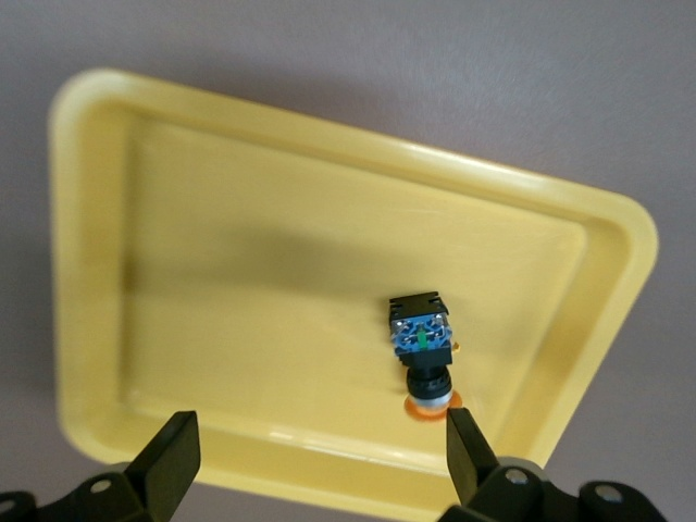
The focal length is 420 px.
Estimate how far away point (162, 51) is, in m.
0.226
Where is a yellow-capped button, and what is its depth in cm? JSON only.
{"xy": [423, 352], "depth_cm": 25.5}
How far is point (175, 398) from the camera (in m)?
0.311
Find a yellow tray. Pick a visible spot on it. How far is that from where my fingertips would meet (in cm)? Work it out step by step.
Where the fingertips would meet: at (322, 415), depth ~ 16.4 cm
Yellow tray: at (272, 185), depth ~ 25.0 cm
Ahead = object depth - fingertip depth = 25.0 - 16.4 = 8.6 cm
Right of the fingertips ~ -3.5 cm
Down from the fingertips ~ -10.6 cm
Total distance = sqrt(ahead**2 + right**2 + down**2) = sqrt(8.6**2 + (-3.5)**2 + (-10.6)**2) = 14.1 cm
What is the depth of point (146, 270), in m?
0.273
